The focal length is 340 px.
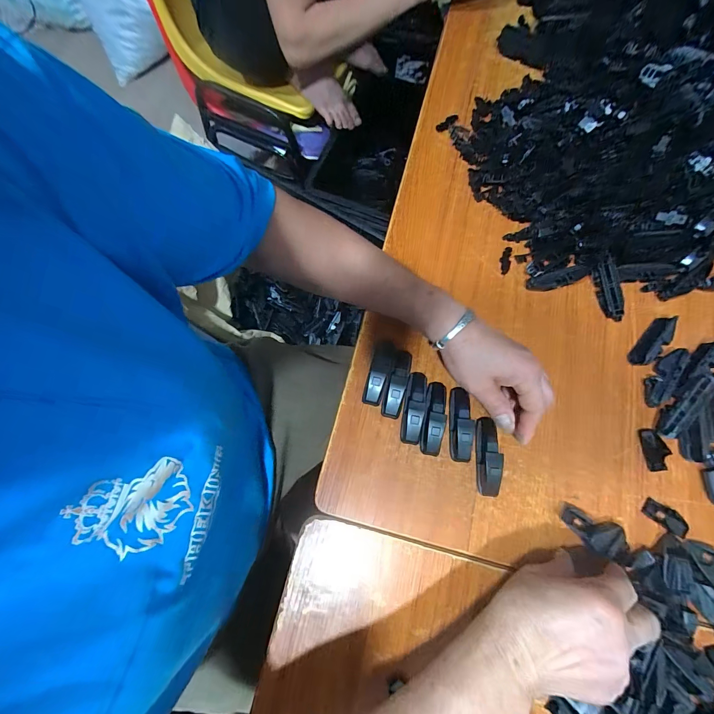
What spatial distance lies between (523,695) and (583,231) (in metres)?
0.438

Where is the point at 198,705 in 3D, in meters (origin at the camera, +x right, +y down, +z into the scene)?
(-0.181, 0.398, 0.388)

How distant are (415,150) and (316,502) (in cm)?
46.6

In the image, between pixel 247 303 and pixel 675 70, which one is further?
pixel 247 303

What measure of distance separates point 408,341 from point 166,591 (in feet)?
0.980

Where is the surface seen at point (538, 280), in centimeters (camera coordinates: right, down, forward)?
(21.6, -9.1, 40.4)

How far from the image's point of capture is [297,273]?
0.335m

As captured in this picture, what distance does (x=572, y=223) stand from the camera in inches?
15.73

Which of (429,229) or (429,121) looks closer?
(429,229)

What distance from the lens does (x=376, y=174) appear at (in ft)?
3.290

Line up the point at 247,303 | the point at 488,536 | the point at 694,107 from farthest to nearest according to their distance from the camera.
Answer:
the point at 247,303 → the point at 694,107 → the point at 488,536

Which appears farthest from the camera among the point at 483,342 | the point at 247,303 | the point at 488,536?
the point at 247,303

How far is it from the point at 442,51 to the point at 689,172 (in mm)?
412

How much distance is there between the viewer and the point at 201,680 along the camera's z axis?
370 mm

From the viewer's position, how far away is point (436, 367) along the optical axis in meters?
0.381

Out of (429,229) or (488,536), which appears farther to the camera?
(429,229)

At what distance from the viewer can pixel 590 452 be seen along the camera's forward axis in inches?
14.19

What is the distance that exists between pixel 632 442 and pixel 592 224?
0.813ft

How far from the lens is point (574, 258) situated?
0.407 m

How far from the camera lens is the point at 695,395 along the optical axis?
35.4cm

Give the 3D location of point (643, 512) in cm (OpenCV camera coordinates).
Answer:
(28.9, 15.7, 34.2)

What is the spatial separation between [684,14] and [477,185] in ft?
1.034

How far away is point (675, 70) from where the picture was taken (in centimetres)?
38.7
